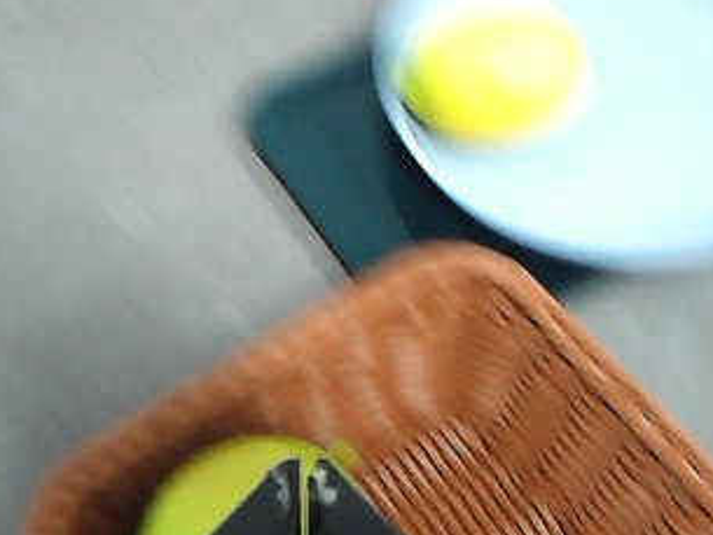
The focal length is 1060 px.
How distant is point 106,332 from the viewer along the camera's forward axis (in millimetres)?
442

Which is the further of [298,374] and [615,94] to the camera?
[615,94]

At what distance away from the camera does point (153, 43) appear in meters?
0.54

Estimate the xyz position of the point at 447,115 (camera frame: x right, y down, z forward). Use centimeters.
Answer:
(3.8, -6.4, 45.3)

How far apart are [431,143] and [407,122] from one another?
0.047 feet

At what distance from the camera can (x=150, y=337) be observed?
1.444 ft

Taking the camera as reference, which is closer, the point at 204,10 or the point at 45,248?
the point at 45,248

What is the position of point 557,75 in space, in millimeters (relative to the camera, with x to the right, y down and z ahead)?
(84, -81, 454)

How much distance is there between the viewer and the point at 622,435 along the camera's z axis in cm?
35.0

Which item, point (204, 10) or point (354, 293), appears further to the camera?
point (204, 10)

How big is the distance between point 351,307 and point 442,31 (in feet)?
0.48

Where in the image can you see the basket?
(592, 491)

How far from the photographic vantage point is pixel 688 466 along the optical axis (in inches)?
13.30

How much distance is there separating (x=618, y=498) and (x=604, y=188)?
0.540ft

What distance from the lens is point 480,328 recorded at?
1.268 feet

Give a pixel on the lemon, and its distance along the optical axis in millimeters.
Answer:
(496, 71), 445 millimeters

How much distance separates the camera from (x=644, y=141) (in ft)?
1.61

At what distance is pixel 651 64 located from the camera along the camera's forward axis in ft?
1.69

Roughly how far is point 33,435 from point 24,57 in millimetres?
213
